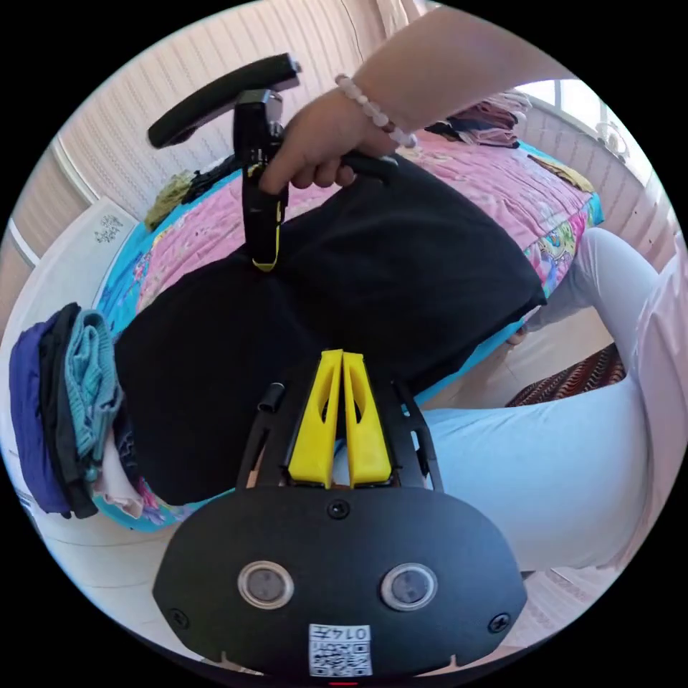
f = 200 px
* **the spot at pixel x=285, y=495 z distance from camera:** 1.9 in
